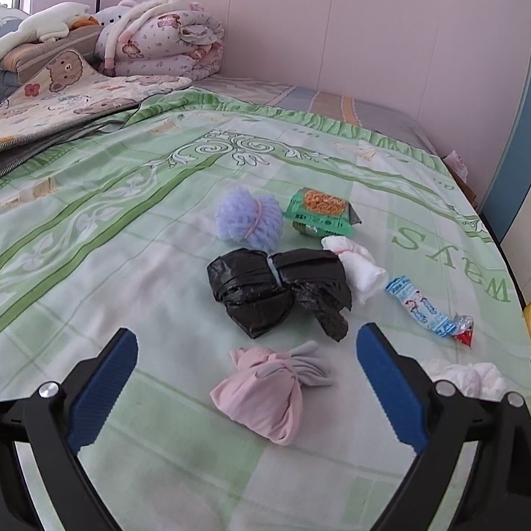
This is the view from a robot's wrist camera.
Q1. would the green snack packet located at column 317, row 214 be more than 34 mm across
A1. yes

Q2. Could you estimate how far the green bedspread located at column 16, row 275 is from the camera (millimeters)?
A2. 219 mm.

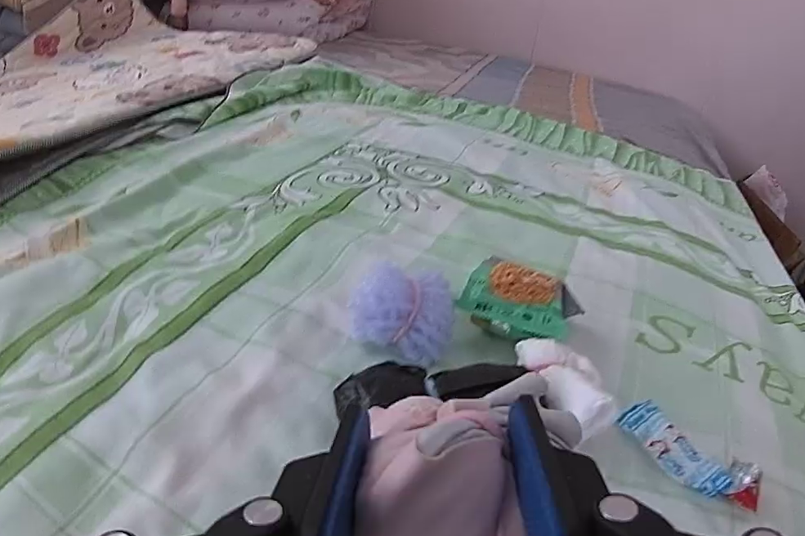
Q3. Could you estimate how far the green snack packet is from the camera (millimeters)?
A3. 337 mm.

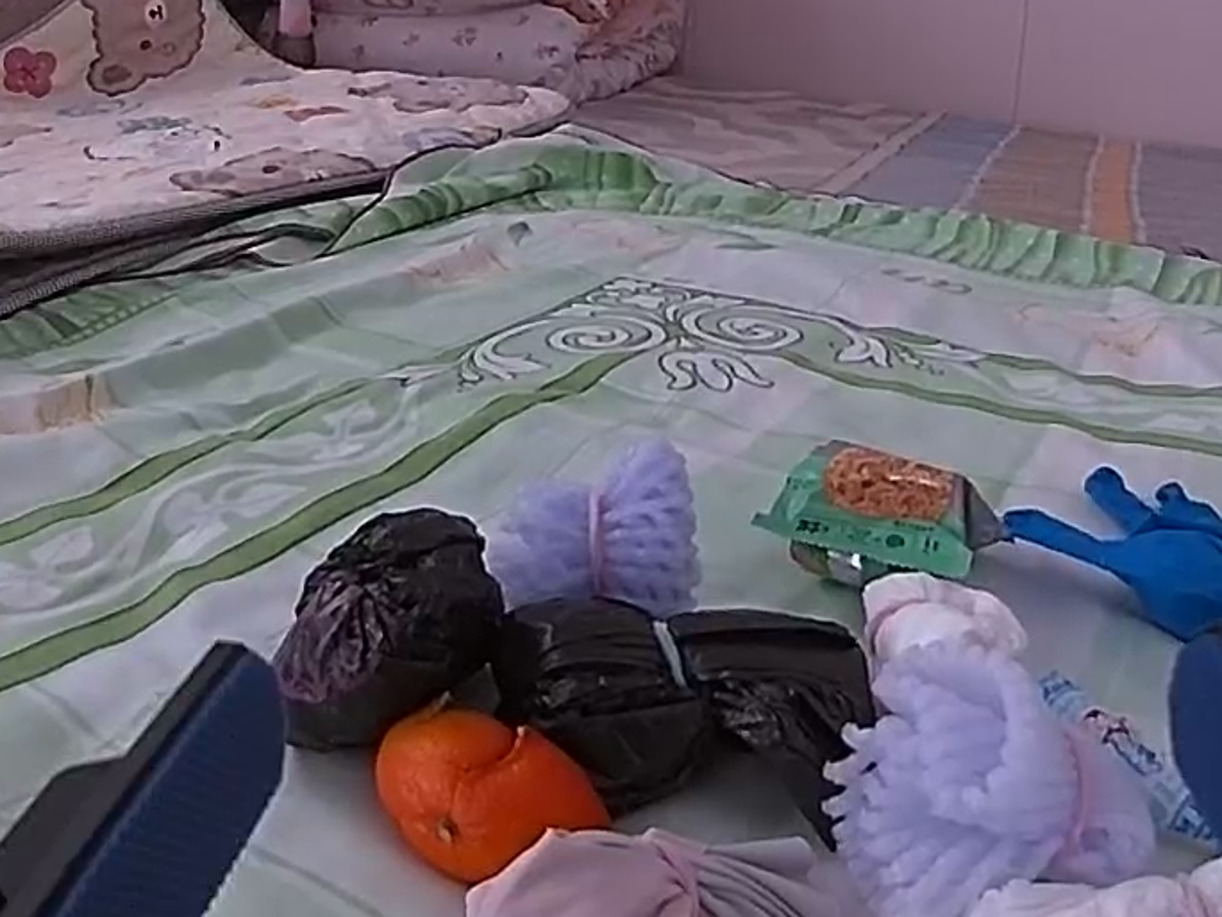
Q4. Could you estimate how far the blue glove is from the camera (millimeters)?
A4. 362 mm.

